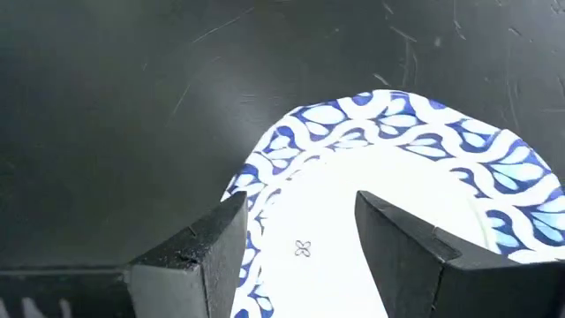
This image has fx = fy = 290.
Query: To hold on to the white blue-rimmed bowl at 505,173 for as long as possible while panning, which way should the camera go, right or left?
Result: right
Query: Is the patterned bowl at 460,195 farther from the right or left edge of the photo?
Result: left
